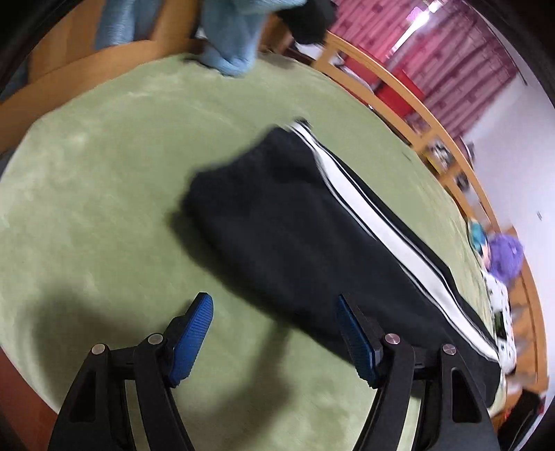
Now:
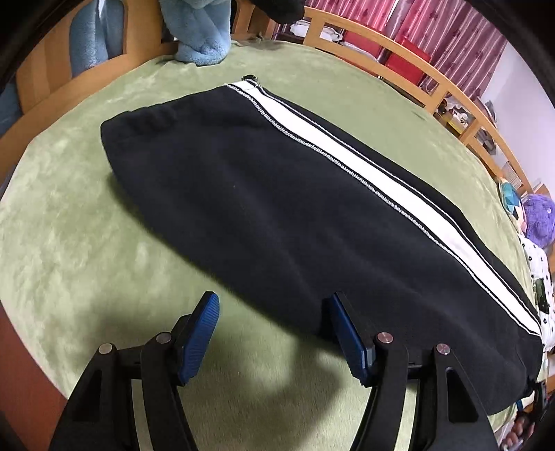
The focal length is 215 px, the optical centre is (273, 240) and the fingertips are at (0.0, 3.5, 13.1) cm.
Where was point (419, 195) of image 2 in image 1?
[416, 250]
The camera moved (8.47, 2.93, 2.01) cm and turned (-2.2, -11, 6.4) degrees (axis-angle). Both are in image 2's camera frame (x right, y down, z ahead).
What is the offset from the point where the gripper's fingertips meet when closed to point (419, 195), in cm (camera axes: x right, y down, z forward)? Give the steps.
In image 1: (416, 250)
Lens distortion: too large to triangulate
Estimated depth ≈ 19.9 cm
Right of the camera ≈ 16.6 cm
Down from the camera ≈ -5.2 cm
Offset = (right, down, depth) - fingertips = (16.6, -5.2, 19.9) - (0.0, 3.5, 13.1) = (16.6, -8.7, 6.8) cm
Is that point where the fingertips would close? no
